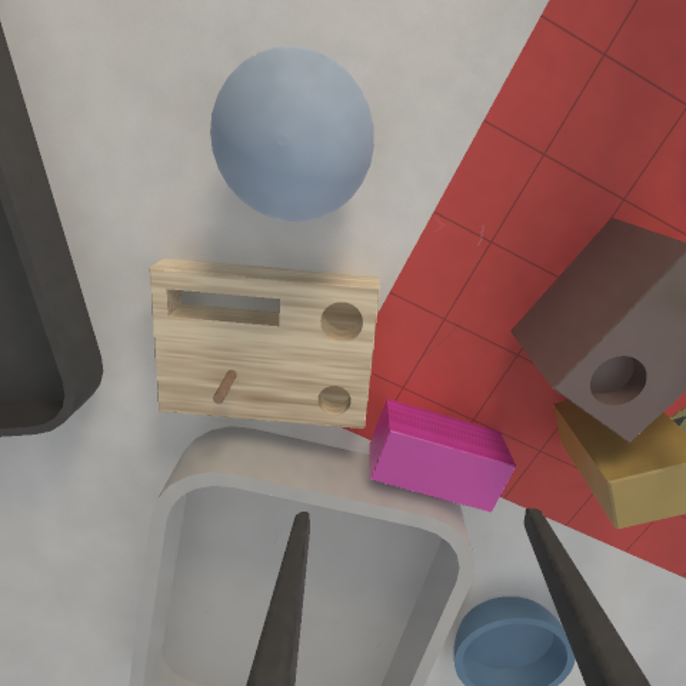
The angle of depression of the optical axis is 68°.
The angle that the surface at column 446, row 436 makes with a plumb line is 0°.
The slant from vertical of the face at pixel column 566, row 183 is 90°.
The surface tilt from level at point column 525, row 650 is 0°.
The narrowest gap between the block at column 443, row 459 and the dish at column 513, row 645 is 8.3cm.
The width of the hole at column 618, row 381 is 2.0cm.
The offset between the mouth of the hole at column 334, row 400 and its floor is 1.1cm.
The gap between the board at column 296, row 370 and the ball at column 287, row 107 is 2.7cm.
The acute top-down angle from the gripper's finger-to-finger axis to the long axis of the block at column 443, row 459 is 19°.
